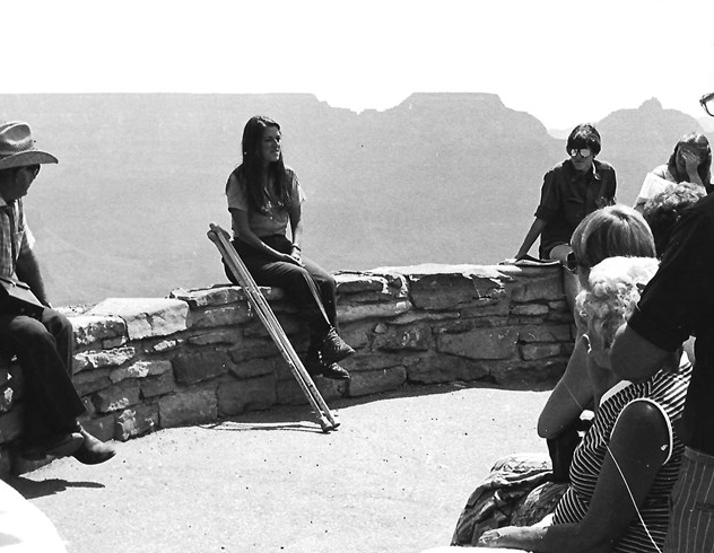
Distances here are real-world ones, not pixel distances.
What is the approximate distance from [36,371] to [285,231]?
217 cm

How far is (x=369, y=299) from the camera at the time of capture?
641 cm

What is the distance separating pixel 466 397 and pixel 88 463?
2.65m

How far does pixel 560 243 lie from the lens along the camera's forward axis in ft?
22.9

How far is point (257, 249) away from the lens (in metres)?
6.07

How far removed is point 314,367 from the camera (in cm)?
599

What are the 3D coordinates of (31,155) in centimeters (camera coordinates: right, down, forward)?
(-157, -58, 464)

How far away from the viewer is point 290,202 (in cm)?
627

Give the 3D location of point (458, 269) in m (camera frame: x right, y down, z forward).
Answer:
(0.72, -0.05, 6.82)

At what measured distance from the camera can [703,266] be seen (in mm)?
1740

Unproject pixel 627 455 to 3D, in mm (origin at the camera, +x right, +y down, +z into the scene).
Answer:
(586, 388, 2083)

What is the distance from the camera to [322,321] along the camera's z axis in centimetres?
595

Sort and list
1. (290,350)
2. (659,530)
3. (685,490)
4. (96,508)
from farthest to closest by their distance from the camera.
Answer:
(290,350) → (96,508) → (659,530) → (685,490)

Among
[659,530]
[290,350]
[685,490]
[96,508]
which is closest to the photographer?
[685,490]

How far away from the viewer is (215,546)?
391cm

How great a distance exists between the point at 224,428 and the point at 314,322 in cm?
86

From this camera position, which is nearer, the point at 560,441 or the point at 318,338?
the point at 560,441

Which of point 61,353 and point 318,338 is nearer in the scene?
point 61,353

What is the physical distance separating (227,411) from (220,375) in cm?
23

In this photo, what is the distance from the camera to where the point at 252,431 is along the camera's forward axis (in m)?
5.56

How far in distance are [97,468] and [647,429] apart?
3.46 meters

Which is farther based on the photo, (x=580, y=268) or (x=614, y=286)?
(x=580, y=268)

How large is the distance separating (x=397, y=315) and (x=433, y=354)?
437 millimetres
